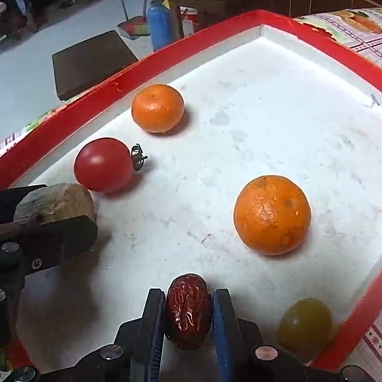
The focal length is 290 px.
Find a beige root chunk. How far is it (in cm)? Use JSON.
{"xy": [54, 204], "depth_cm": 12.6}
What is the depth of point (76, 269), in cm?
14.7
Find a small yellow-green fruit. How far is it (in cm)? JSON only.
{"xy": [305, 324], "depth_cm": 10.7}
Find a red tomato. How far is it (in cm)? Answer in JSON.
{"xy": [104, 164], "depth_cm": 14.6}
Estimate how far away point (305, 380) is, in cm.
6.3
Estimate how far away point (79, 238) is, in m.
0.127
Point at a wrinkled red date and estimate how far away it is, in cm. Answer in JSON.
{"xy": [189, 316], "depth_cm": 11.0}
